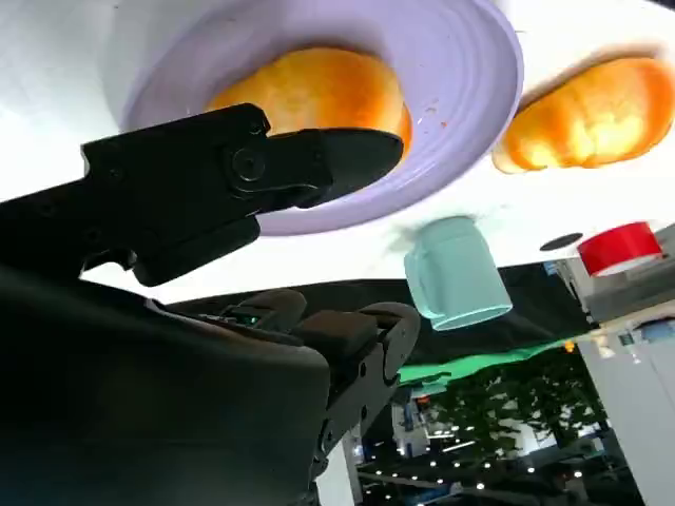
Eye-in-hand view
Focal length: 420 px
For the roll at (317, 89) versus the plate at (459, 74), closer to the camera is the roll.
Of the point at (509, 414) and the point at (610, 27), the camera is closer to the point at (610, 27).
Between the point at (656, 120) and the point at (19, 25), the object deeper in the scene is the point at (656, 120).
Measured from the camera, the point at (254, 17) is 6.2 inches away.
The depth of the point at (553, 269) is 36.2 inches.
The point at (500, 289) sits 15.1 inches from the camera.
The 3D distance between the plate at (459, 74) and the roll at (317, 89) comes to 3.3 inches.
